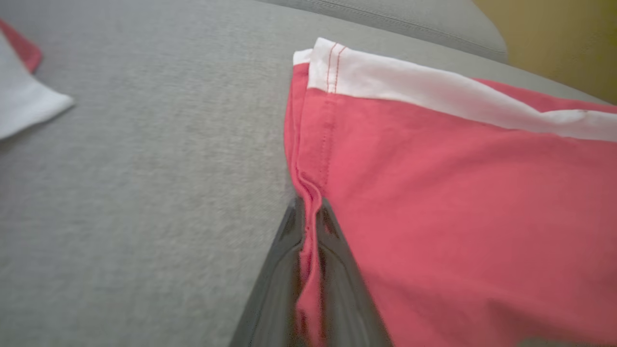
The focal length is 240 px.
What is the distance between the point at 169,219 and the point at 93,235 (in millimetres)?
25

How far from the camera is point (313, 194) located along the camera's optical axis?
0.100 m

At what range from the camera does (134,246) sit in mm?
82

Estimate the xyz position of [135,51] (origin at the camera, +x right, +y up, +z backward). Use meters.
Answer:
(-0.105, 0.080, -0.138)

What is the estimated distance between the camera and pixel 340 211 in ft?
0.329

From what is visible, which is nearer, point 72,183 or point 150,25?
point 72,183

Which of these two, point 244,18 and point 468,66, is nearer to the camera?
point 244,18

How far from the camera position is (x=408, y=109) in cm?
14.4

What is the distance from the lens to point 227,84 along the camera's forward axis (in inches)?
5.34

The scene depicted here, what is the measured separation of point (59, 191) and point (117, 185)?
0.021 meters

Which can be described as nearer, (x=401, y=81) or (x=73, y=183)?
(x=73, y=183)

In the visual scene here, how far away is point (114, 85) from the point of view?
0.120 meters

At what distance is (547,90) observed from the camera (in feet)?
0.854

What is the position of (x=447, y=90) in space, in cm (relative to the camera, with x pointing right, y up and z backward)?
(8.5, 5.7, -14.2)

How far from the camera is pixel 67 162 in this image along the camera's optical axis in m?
0.093

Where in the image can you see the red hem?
(309,241)

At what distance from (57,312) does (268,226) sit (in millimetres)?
71
